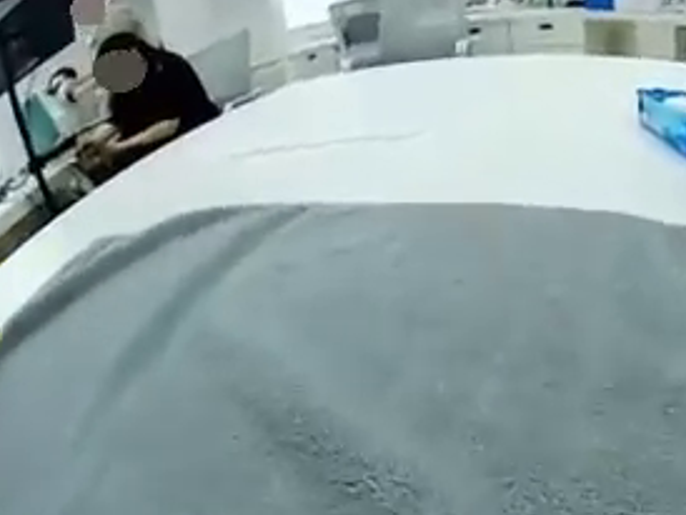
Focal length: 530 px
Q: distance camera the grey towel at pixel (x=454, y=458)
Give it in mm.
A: 162 millimeters.
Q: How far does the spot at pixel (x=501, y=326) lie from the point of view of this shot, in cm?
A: 21.8 centimeters.
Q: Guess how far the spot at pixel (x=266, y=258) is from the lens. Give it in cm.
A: 35.6 centimeters.
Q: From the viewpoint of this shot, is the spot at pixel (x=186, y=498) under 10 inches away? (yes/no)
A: Yes.
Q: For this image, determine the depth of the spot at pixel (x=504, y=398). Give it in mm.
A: 179 millimeters.
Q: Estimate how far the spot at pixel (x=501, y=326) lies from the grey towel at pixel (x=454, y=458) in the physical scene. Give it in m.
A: 0.075 meters.
